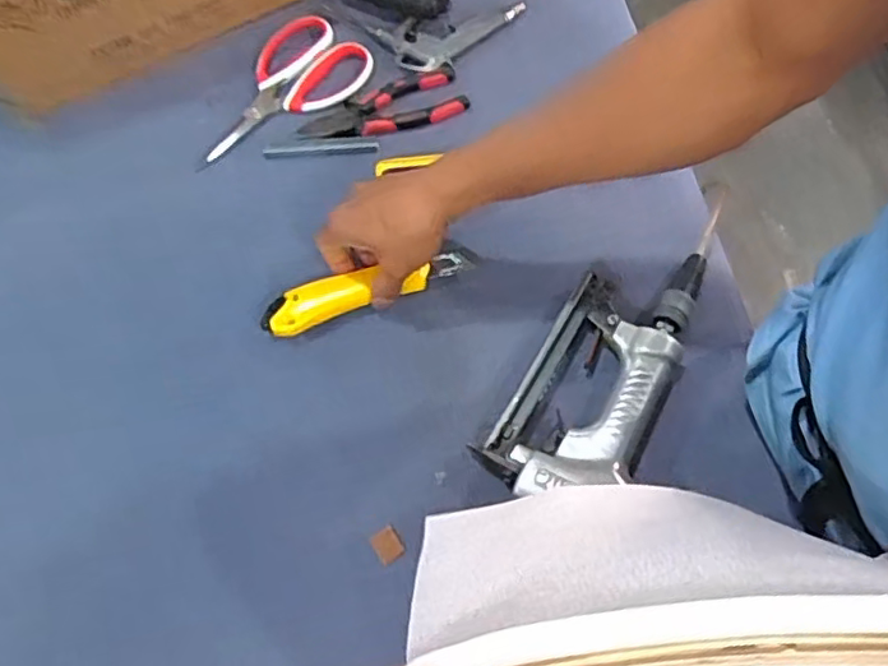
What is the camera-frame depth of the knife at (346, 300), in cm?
58.5
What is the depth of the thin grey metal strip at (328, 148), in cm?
65.2
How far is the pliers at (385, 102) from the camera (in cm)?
66.3
